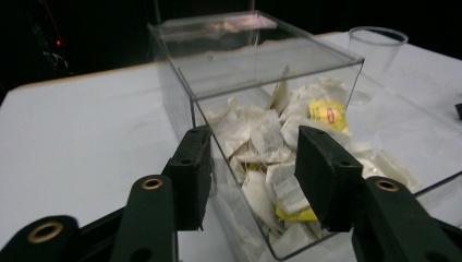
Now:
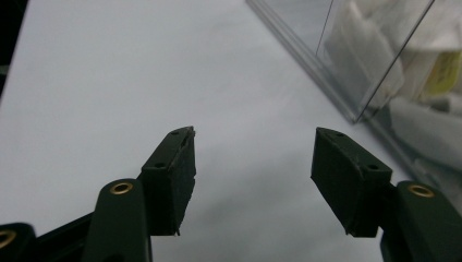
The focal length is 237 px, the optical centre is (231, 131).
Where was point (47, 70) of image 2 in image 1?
[1, 163]
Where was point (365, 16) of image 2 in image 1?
hidden
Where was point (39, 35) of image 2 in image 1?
[3, 134]
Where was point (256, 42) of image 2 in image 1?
[163, 136]
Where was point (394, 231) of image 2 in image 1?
on the gripper
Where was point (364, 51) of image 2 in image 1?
hidden
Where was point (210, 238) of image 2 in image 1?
out of view
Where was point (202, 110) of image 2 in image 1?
[108, 191]
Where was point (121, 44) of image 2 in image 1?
[64, 140]
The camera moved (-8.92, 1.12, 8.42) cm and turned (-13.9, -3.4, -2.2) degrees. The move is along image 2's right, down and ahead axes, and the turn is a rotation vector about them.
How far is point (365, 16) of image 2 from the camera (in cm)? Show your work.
Same point in image 1: hidden, so can't triangulate
Depth ≈ 12.9 cm
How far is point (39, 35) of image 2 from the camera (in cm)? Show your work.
Same point in image 1: (3, 134)
Lens distortion: small
Without the rotation = (3, 134) rotated by (13.9, 3.4, 2.2) degrees = (23, 69)
Shift in y = 69 − 35 = 34 px
Pixels from centre = 69 − 131 = -62 px
Depth = (focal length × move down − pixels from centre × move ahead) ÷ shift = (237 × 1.12 − (-62) × 8.42) ÷ 34 = (265.44 − (-522.04)) ÷ 34 = 787.48 ÷ 34 = 23.2 cm
